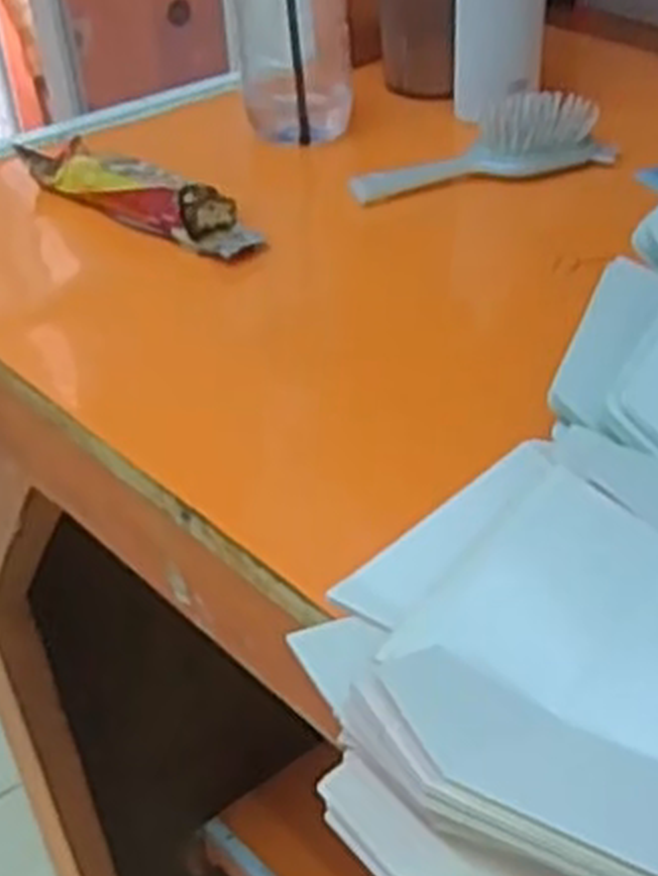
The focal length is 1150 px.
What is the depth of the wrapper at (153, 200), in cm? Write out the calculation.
Opposite edges: (14, 146), (264, 244)
Real size across the view ≈ 14.3 cm
Size in the image = √((264 − 14)² + (244 − 146)²) = 269 px
Depth = focal length × real size / size in the image = 1150 × 14.3 / 269 = 61.1 cm
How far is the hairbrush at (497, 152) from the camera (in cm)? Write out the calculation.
Opposite edges: (352, 194), (611, 147)
Real size across the view ≈ 14.8 cm
Size in the image = √((611 − 352)² + (194 − 147)²) = 263 px
Depth = focal length × real size / size in the image = 1150 × 14.8 / 263 = 64.7 cm
